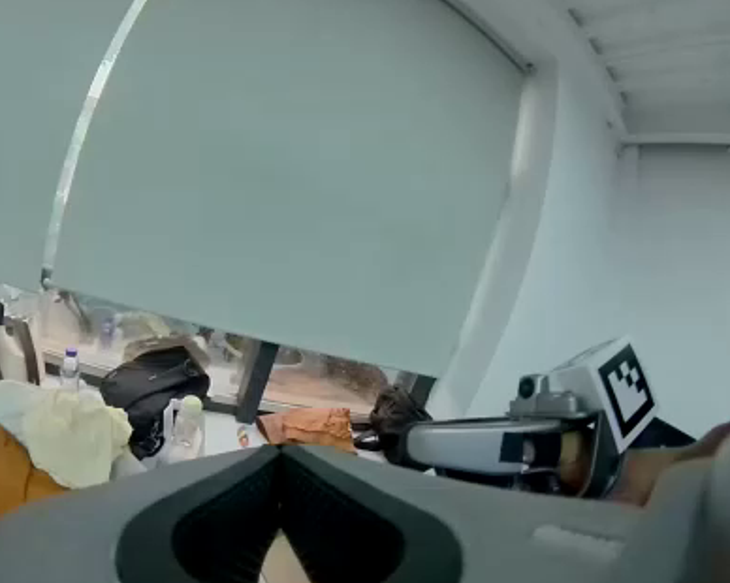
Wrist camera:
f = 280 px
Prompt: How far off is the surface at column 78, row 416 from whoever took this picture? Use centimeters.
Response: It's 43.5 cm away.

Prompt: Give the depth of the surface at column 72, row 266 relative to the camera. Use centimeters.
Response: The depth is 59.9 cm.

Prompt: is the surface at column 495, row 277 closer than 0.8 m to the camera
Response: No

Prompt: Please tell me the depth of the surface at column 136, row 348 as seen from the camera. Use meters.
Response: Somewhere near 1.032 m.

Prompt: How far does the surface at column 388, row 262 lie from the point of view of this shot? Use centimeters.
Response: 118.1 cm.

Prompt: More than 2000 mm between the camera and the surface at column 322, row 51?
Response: No

